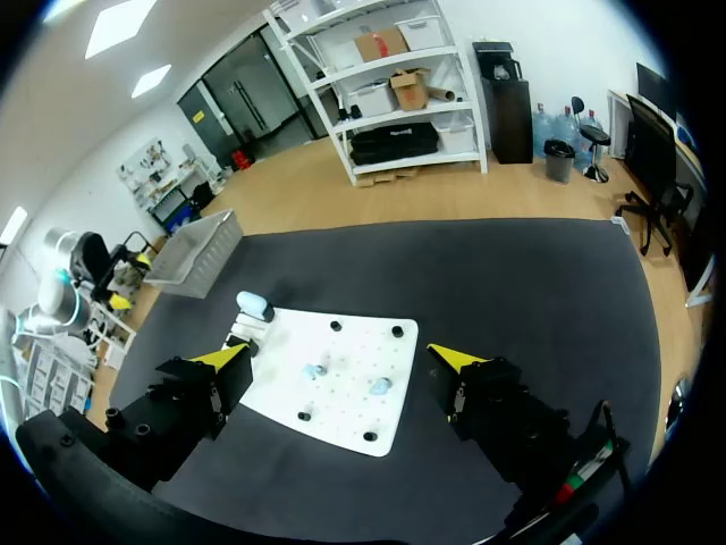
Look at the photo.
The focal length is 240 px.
Q: Depth-wise, which is further back, point (167,139) or point (478,318)?
A: Checking point (167,139) against point (478,318), the farther from the camera turns out to be point (167,139).
Q: Depth-wise, which is further back, point (488,141) or point (540,292)?
A: Checking point (488,141) against point (540,292), the farther from the camera turns out to be point (488,141).
Q: Depth-wise, which is further back, point (357,173) or point (312,417)?
A: Checking point (357,173) against point (312,417), the farther from the camera turns out to be point (357,173).
